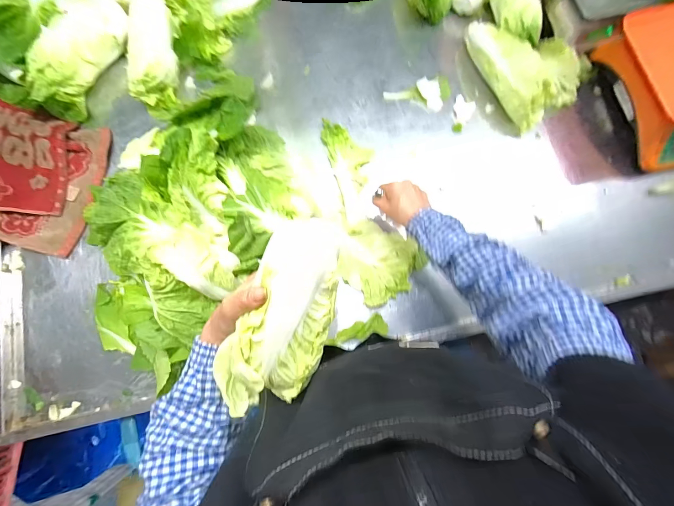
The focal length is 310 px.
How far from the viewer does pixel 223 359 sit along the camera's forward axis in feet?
0.94

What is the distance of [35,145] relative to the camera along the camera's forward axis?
496 mm

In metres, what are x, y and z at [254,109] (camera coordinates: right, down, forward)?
(-0.152, -0.264, 0.564)

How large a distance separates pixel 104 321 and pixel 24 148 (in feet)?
1.04

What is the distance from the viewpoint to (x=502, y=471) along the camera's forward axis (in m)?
0.17

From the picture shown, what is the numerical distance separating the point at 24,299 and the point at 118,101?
15.04 inches

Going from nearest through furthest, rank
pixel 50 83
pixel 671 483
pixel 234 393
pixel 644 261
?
pixel 671 483 < pixel 234 393 < pixel 644 261 < pixel 50 83

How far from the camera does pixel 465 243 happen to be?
1.278 ft

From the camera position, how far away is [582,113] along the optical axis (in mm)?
482

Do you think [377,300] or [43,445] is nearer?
[377,300]

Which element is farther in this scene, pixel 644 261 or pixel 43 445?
pixel 43 445

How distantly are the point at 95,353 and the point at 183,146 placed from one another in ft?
1.09

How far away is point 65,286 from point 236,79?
0.44 meters

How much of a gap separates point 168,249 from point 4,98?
43.0 cm

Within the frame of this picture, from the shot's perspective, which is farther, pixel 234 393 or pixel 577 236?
pixel 577 236

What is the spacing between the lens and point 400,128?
566 millimetres

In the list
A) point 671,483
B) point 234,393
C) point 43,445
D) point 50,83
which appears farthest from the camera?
point 43,445

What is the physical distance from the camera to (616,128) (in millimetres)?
440

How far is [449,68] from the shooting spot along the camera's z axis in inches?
22.22

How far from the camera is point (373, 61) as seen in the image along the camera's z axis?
58.8 centimetres

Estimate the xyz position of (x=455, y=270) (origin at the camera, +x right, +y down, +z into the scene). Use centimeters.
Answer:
(15.3, 2.3, 39.6)

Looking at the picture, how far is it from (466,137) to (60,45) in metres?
0.70

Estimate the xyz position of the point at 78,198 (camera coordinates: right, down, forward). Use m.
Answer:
(-0.414, -0.087, 0.492)
